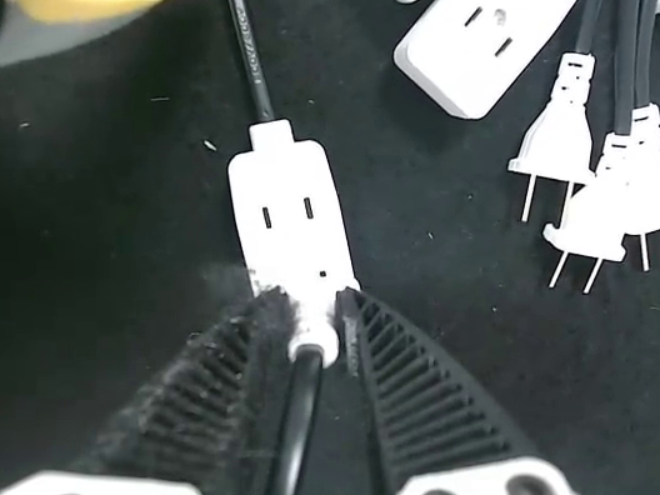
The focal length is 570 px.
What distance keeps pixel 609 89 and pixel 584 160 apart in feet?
0.083

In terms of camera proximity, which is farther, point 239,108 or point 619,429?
point 619,429

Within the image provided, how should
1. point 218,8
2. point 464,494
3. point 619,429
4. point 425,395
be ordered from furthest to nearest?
point 619,429
point 218,8
point 425,395
point 464,494

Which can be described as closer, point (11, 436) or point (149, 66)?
point (149, 66)

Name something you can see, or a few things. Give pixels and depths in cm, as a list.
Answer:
- socket [291,208]: 15.7 cm

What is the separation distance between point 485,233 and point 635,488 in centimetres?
11.8

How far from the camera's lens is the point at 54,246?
172 millimetres

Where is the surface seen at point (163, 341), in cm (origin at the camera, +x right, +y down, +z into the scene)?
(-5.2, 3.0, 18.2)

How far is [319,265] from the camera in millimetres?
161

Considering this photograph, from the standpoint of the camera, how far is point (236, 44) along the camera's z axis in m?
0.163

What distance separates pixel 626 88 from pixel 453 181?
0.187 feet

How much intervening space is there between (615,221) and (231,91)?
0.404 ft

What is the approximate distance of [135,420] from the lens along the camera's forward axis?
0.297ft

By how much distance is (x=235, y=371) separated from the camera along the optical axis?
10.5cm

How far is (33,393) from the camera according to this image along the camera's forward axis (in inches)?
7.17

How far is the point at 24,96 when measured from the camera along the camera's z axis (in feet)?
0.530

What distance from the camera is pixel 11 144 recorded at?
0.164 meters

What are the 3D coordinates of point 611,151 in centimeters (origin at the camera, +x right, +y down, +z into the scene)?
(8.5, -2.9, 16.8)
